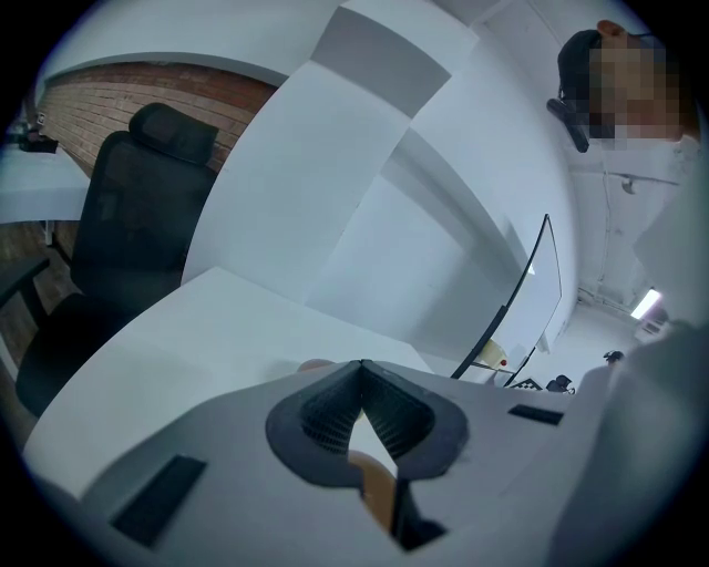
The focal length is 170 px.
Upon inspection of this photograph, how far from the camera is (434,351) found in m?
1.04

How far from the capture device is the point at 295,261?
0.46 metres

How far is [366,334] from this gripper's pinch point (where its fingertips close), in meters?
0.48

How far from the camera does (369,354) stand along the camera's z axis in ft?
1.48

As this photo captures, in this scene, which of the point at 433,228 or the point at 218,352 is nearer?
the point at 218,352

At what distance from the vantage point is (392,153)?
0.58m

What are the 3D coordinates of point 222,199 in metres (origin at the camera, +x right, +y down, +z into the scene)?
(-0.364, -0.222, 0.356)

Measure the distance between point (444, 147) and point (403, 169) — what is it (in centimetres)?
18.8

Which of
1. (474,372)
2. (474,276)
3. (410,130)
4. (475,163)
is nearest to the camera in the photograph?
(410,130)

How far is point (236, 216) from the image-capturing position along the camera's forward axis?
0.38 metres

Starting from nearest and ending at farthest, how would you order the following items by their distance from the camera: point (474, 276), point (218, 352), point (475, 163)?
1. point (218, 352)
2. point (475, 163)
3. point (474, 276)

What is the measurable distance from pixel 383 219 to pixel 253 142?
0.53 m

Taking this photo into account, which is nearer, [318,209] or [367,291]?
[318,209]

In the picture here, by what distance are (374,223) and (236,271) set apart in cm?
53.0

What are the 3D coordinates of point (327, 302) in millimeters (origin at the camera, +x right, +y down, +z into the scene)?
(-127, 95, 727)

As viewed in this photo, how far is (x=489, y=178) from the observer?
1.868 feet

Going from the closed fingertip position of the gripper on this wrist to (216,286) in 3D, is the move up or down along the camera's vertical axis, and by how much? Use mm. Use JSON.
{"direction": "up", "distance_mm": 42}

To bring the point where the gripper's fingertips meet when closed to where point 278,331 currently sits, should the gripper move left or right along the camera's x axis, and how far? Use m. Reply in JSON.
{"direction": "left", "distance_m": 0.174}

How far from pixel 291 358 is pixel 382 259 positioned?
1.813 feet

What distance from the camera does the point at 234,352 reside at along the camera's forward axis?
21.9cm

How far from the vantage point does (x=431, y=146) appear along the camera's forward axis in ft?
1.54

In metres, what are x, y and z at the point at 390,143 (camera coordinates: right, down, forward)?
(0.104, -0.421, 0.419)

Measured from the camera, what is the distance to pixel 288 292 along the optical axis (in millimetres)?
483

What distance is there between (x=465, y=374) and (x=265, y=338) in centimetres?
175.3

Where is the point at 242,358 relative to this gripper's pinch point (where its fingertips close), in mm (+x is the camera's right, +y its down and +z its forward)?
(-188, 68, 110)

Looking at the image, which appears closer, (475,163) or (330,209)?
(330,209)

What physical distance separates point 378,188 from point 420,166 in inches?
8.97
